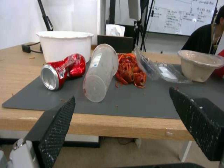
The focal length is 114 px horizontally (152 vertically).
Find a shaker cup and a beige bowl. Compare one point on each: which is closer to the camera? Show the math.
Shaker cup: at (100, 72), depth ~ 27.0 cm
Beige bowl: at (198, 65), depth ~ 40.1 cm
Comparison: 27.0 < 40.1
Closer: shaker cup
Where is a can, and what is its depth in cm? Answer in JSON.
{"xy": [61, 70], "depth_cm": 30.7}
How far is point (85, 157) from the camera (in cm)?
105.8
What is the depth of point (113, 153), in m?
1.11
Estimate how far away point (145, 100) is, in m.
0.31
